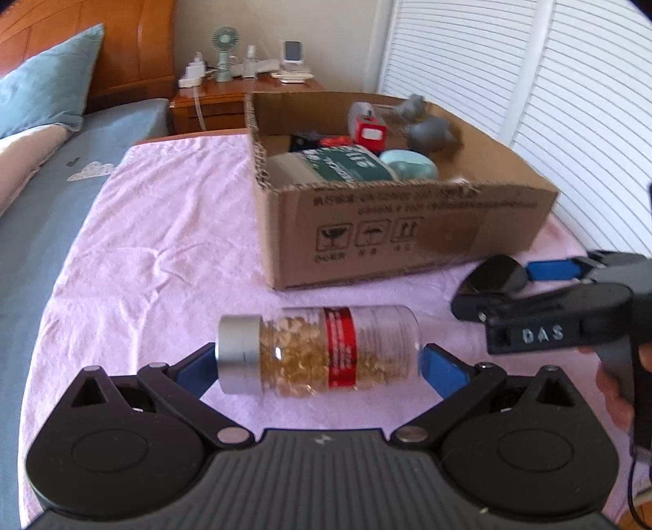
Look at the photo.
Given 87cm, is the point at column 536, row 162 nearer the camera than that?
Yes.
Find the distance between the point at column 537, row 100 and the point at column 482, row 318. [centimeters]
It comes to 59.0cm.
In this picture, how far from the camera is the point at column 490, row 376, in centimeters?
8.5cm from the camera.
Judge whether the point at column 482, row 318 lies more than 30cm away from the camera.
No.
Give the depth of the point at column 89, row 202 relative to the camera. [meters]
The camera is 0.373m from the point at column 89, row 202.
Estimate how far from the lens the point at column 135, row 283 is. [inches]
7.2in.
